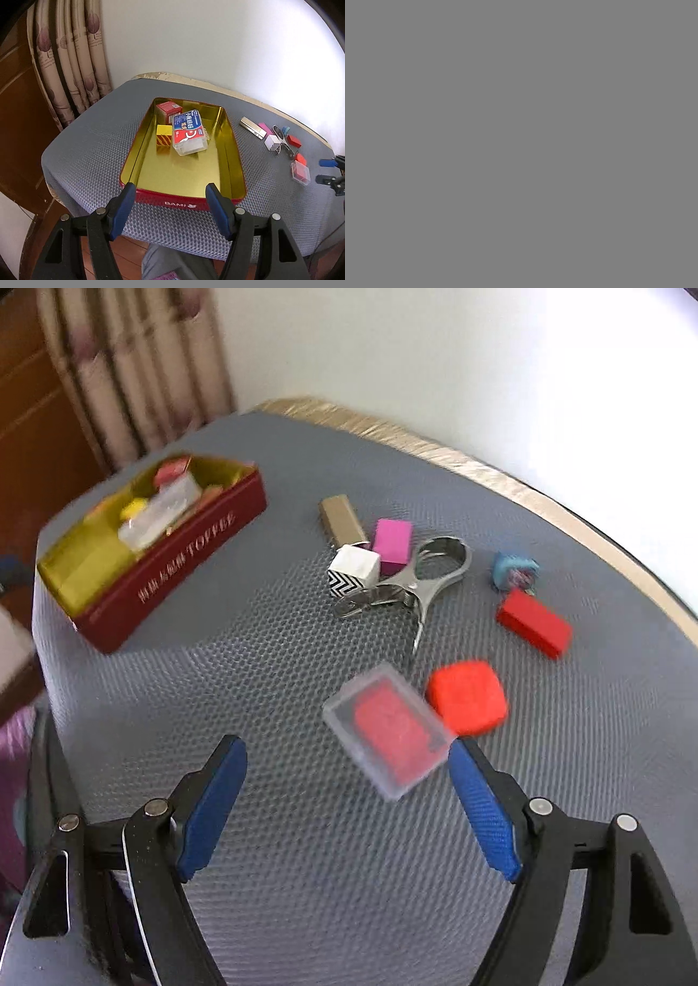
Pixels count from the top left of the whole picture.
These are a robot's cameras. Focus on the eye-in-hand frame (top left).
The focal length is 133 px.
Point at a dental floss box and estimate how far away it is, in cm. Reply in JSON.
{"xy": [188, 131], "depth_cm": 25.1}
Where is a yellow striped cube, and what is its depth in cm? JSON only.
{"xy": [164, 136], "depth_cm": 26.4}
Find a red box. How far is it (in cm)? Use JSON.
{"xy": [169, 110], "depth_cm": 29.2}
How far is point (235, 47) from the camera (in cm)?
38.2
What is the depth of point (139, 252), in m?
0.601
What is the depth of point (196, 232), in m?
0.174
